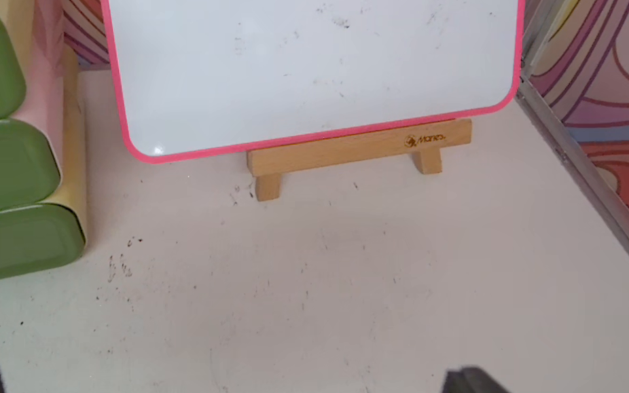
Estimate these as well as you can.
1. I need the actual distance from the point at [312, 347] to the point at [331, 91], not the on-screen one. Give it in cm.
Straight line: 19 centimetres.
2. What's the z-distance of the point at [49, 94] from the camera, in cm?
It's 27 centimetres away.
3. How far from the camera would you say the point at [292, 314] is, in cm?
It's 36 centimetres away.
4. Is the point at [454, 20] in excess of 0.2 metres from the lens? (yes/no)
Yes.
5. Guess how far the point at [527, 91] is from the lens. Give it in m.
That's 0.58 metres.
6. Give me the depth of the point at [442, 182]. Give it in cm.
About 46 centimetres from the camera.
